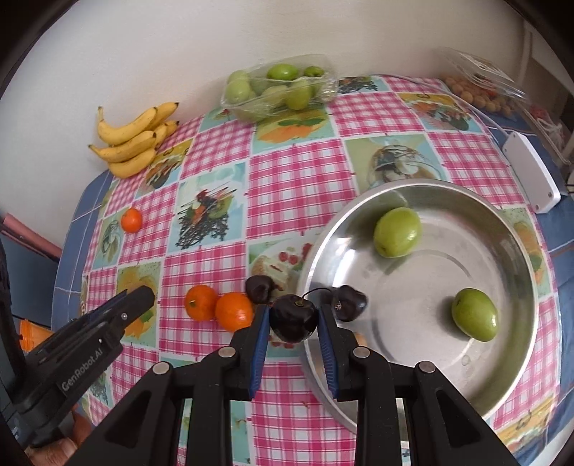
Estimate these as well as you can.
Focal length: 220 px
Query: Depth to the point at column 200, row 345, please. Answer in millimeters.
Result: 203 mm
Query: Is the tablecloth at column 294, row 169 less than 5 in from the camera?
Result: no
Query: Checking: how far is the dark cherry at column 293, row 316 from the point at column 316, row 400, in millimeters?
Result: 105 mm
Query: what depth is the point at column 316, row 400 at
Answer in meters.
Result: 0.159 m
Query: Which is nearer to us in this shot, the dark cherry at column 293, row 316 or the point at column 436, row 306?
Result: the dark cherry at column 293, row 316
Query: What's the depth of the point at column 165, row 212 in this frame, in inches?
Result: 11.4 in
